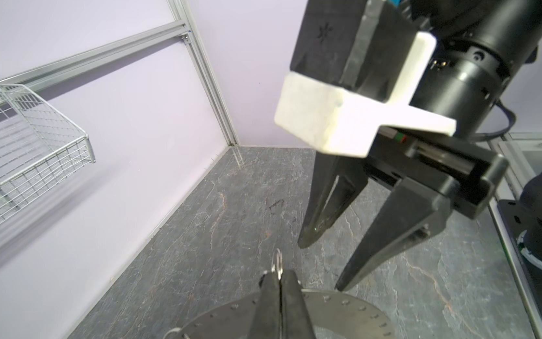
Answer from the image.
> Looking at this photo, what's the depth of the point at (447, 155), in inches? Leave out the unit.
4.4
> So how far is the point at (270, 36) from the point at (232, 115), in inches? Leave out the unit.
12.0
> Do you think the point at (254, 208) or the point at (443, 266) is closer to the camera?
point at (443, 266)
> Which is nearest the camera out of the point at (64, 47) and the point at (232, 115)?
point at (64, 47)
> Range to the point at (67, 30), in inches? Leave out the unit.
16.6
